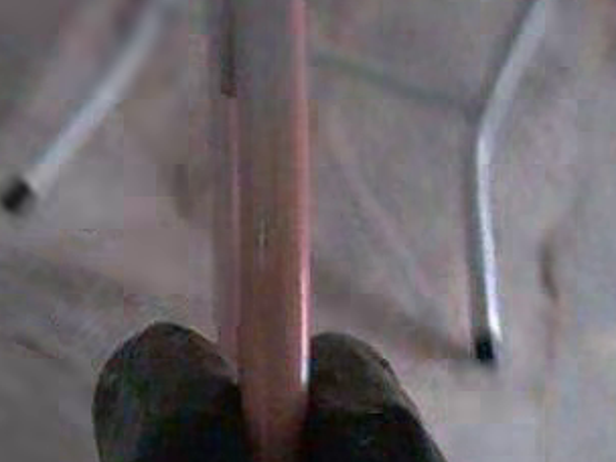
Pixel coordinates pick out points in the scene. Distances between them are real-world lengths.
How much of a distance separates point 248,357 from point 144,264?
764mm

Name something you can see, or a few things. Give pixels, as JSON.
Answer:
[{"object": "thin pinkish-red hanger bar", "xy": [270, 144]}]

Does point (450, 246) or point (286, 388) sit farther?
point (450, 246)

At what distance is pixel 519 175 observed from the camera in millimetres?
984

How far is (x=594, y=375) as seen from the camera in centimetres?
87.1

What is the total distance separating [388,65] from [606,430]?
47.7cm

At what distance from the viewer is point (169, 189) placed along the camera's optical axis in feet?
2.864

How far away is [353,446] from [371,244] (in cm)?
82.3

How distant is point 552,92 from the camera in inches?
41.86

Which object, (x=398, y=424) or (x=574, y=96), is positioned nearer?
(x=398, y=424)

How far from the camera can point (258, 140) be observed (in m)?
0.078

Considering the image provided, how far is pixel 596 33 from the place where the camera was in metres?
1.137

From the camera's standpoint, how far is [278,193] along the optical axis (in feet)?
0.251

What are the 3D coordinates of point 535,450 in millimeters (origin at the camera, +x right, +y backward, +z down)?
(217, -811, 213)

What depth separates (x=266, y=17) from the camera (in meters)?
0.081

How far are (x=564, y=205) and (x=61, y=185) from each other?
55.5 cm

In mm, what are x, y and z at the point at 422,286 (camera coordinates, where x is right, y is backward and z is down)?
(115, -876, 60)

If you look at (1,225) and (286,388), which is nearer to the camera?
(286,388)
